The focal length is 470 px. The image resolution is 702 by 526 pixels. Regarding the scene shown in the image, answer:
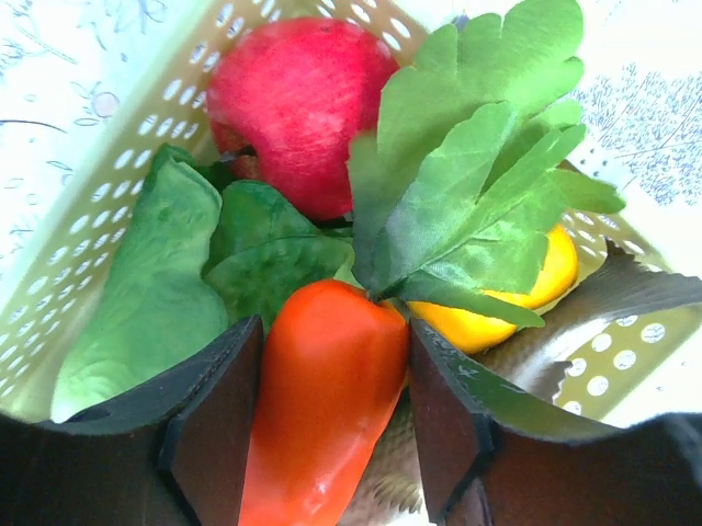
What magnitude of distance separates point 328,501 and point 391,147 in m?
0.102

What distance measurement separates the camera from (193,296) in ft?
0.464

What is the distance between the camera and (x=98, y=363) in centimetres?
16.5

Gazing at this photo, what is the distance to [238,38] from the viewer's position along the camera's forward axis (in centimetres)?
16.7

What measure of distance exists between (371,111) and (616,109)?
0.480 ft

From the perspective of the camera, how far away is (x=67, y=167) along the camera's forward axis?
22.8 cm

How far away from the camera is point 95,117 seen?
223 millimetres

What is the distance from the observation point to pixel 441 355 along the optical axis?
0.107 metres

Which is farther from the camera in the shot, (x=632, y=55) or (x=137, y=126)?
(x=632, y=55)

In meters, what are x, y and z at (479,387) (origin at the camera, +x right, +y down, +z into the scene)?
(0.024, 0.023, 0.088)

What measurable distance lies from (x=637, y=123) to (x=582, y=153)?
1.18 inches

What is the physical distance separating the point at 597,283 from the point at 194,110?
16.6 cm

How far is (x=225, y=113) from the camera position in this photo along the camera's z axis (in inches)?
6.35

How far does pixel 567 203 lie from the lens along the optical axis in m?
0.147

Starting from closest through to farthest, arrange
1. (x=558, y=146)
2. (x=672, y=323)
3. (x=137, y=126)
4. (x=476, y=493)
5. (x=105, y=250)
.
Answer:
(x=476, y=493)
(x=558, y=146)
(x=137, y=126)
(x=672, y=323)
(x=105, y=250)

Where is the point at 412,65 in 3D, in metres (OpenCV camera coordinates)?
(0.017, -0.056, 0.134)

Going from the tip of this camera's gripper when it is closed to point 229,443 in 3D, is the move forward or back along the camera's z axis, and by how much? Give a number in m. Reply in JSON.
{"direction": "back", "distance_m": 0.047}

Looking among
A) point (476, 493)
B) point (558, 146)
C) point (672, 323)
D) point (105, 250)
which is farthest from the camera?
point (105, 250)

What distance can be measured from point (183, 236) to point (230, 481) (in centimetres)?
7.4

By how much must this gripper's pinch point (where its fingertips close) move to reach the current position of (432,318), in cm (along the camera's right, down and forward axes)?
(3.6, 0.0, 2.7)

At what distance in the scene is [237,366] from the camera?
0.357 ft

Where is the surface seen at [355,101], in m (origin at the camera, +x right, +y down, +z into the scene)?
(0.001, -0.053, 0.155)

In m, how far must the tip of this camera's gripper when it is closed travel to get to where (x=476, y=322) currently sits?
0.058

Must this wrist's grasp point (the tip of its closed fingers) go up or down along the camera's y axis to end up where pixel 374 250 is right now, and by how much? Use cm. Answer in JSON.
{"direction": "up", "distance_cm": 2.4}

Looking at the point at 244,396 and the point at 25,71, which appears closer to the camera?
the point at 244,396

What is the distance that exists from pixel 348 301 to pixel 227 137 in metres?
0.084

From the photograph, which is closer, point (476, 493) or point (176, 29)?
point (476, 493)
